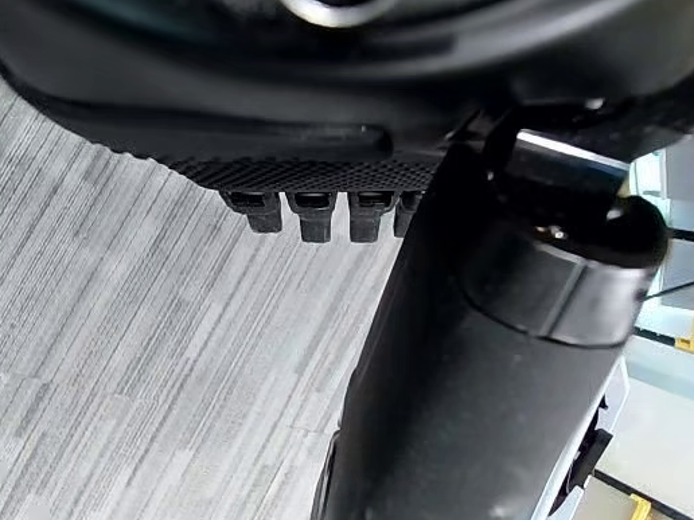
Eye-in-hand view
| measured depth of the spot at [279, 362] | 94 centimetres |
| distance the spot at [285, 169] to the spot at [433, 397] | 6 centimetres |
| camera-to-spot at [4, 192] distance | 51 centimetres |
| depth at the spot at [285, 169] | 10 centimetres |
| camera range to the spot at [433, 397] | 7 centimetres |
| sensor-to-spot at [147, 366] distance | 71 centimetres |
